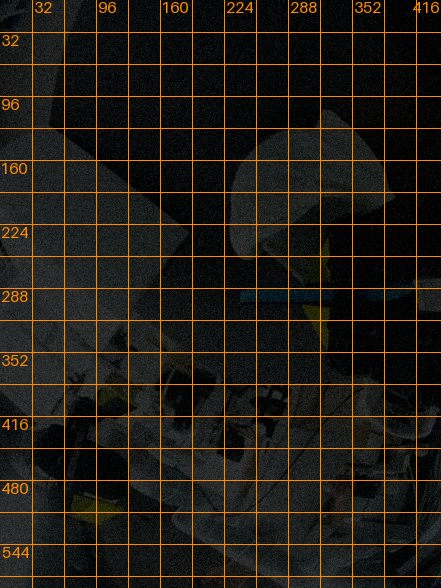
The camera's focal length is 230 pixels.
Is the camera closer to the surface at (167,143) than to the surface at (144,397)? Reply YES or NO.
YES

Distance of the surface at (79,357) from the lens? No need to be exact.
about 11 ft

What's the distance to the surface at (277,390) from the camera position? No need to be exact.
about 7 ft

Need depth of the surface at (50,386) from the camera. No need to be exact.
about 10 ft

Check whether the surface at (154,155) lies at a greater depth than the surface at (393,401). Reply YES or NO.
YES

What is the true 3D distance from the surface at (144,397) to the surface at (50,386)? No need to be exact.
about 6 ft

